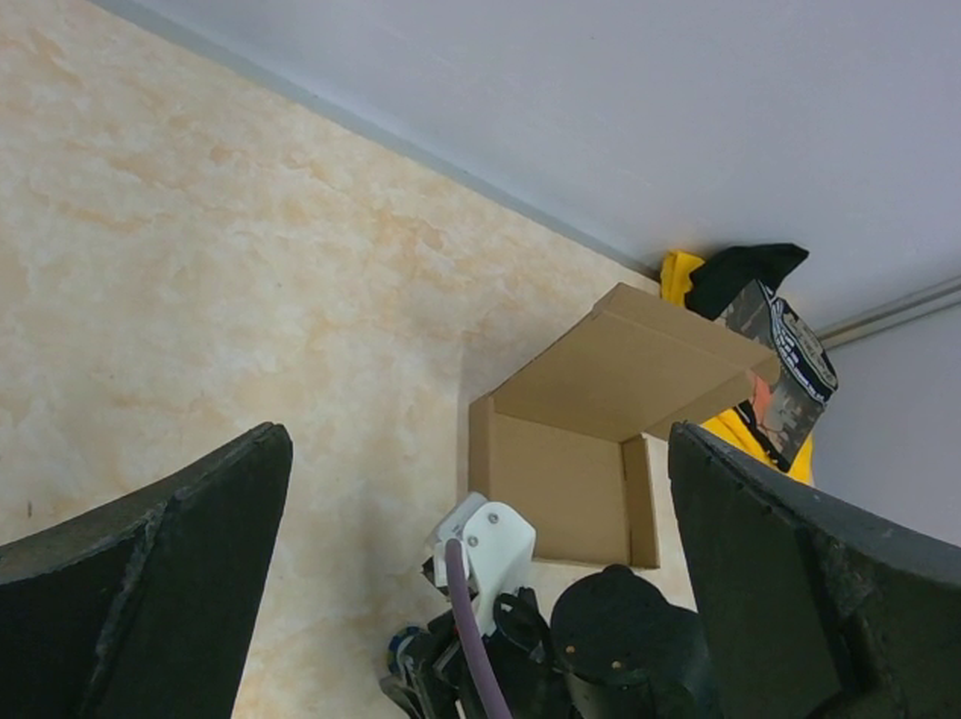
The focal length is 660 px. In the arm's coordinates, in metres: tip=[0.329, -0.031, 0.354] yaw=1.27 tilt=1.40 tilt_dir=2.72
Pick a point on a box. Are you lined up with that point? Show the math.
Box: pixel (647, 366)
Where the gripper would land if lowered straight down: (165, 604)
Offset right in the picture ≈ 0.320 m
Offset up in the picture ≈ 0.202 m
Picture right, in the arm's axes = (cos(yaw), sin(yaw)) = (cos(1.27), sin(1.27)) = (0.296, 0.955)
Picture up, in the arm's axes = (-sin(yaw), cos(yaw)) = (-0.955, 0.296)
Move = offset right × picture right + offset up × picture up = 0.320 × (0.296, 0.955) + 0.202 × (-0.955, 0.296) = (-0.098, 0.365) m
Target = tip + move = (0.329, -0.031) + (-0.098, 0.365) = (0.231, 0.334) m
Distance to move = √((-0.098)² + 0.365²) = 0.378 m
Lined up (within 0.02 m)? 0.378 ≥ 0.02, so no
